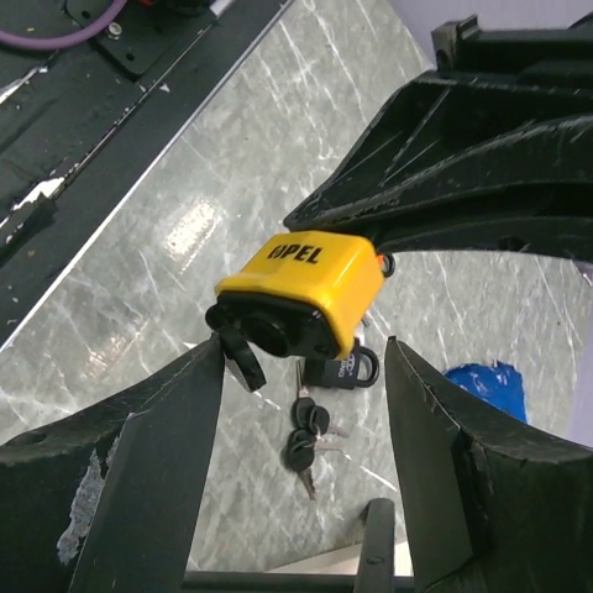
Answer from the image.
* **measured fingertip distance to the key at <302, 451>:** 319mm.
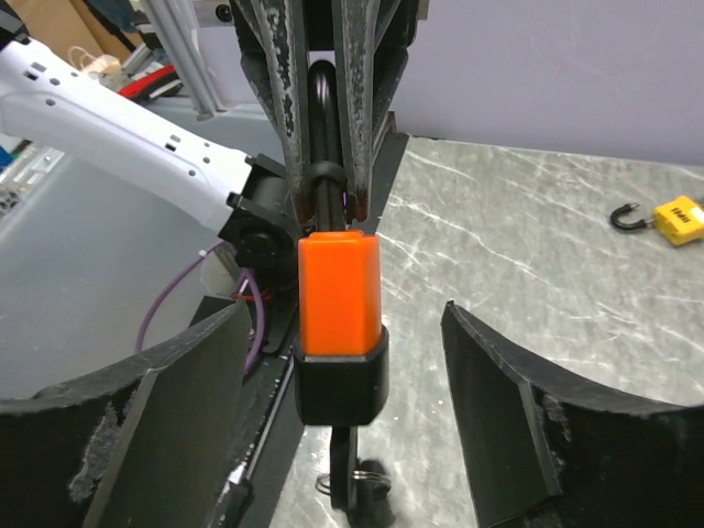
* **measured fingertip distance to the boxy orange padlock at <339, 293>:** 58mm.
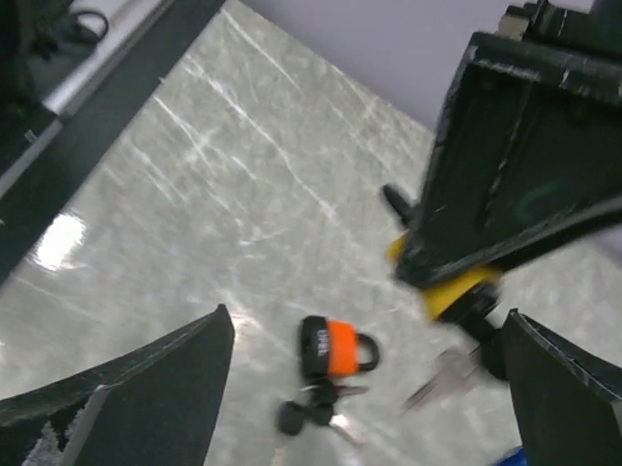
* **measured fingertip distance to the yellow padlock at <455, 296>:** 40mm.
